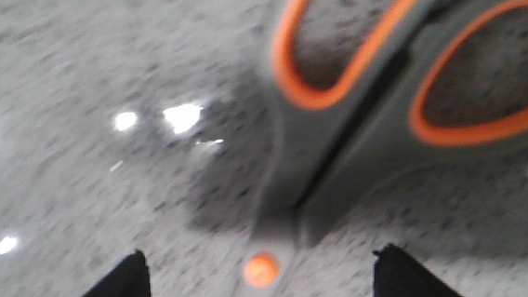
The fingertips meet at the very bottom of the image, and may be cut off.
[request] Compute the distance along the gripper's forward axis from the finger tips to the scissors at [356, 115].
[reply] 23 mm
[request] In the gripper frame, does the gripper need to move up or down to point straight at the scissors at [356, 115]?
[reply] Up
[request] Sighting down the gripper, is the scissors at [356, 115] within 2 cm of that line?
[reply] No
